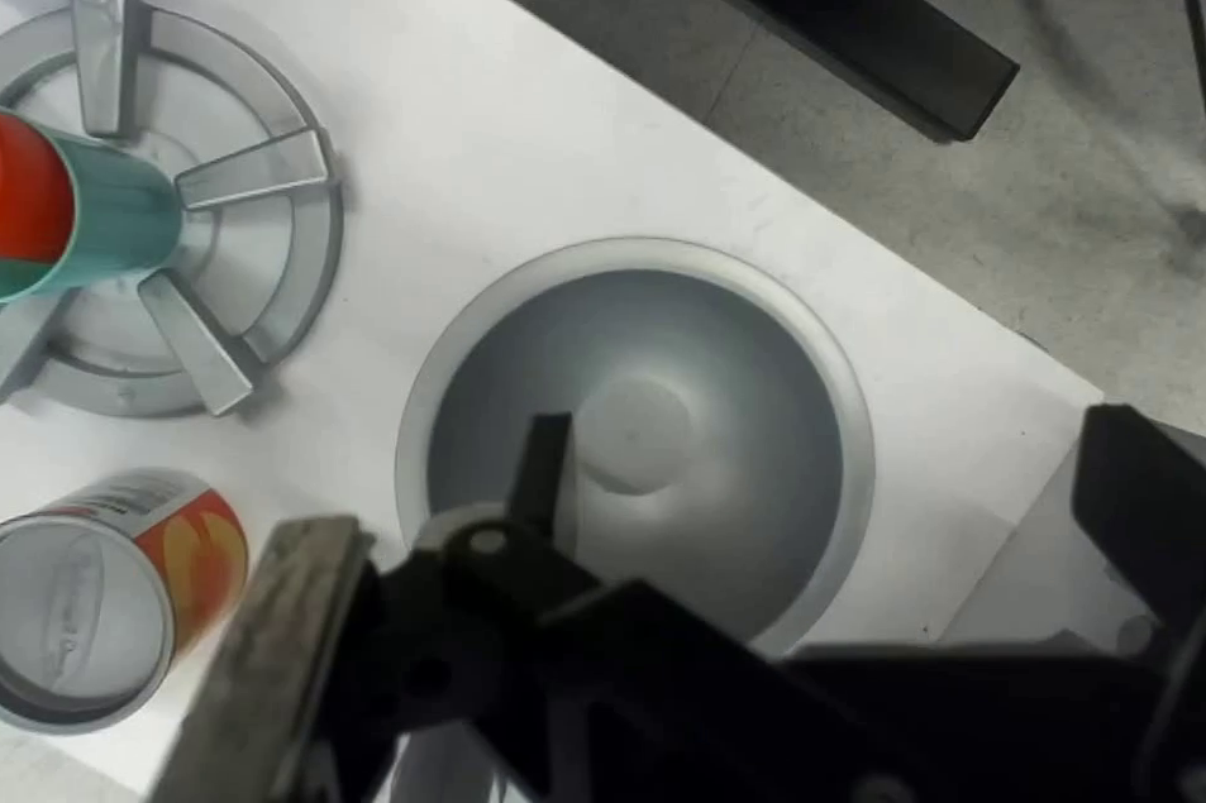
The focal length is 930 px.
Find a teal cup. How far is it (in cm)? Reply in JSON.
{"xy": [128, 202], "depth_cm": 27.0}
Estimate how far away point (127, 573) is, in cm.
27.3
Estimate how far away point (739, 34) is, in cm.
86.9
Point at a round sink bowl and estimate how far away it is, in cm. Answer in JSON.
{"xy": [739, 438], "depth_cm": 34.4}
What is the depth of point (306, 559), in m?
0.107
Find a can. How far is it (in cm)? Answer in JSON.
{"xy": [65, 612], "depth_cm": 27.5}
